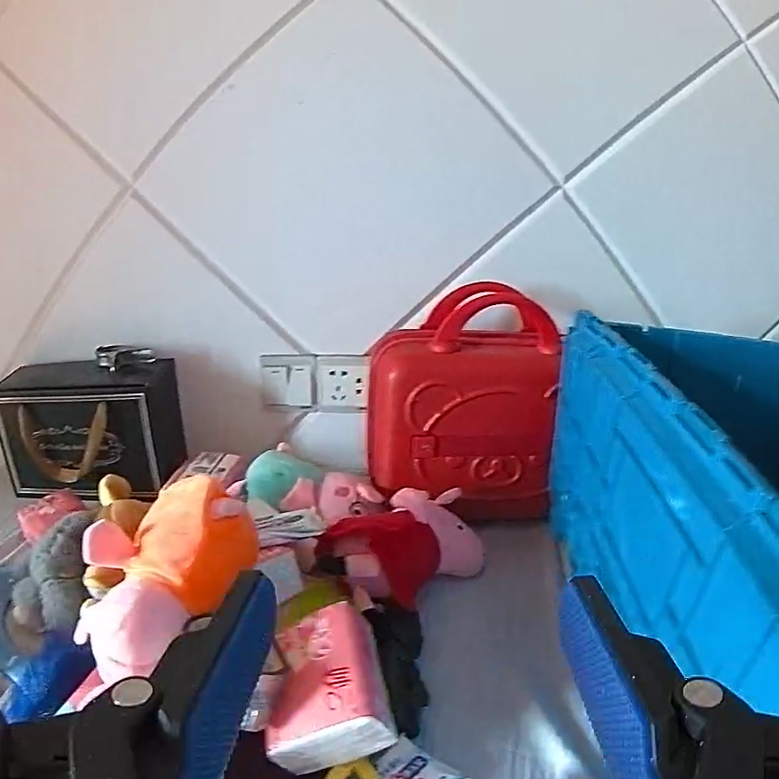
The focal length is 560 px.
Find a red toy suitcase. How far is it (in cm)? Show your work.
Position in the image: (460, 424)
Endpoints: (452, 489), (470, 284)
Size in the image = √((470 - 452)² + (489 - 284)²) = 206 px
True size ≈ 25.5 cm
Distance = focal length · true size / size in the image = 560 · 25.5 / 206 = 69.3 cm
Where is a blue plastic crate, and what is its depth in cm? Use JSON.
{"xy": [706, 515], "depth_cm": 26.5}
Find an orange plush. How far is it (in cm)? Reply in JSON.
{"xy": [196, 542], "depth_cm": 39.9}
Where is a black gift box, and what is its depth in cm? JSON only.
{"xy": [91, 428], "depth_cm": 65.5}
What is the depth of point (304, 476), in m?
0.672
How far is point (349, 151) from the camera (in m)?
0.654
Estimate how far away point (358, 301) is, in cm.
74.4
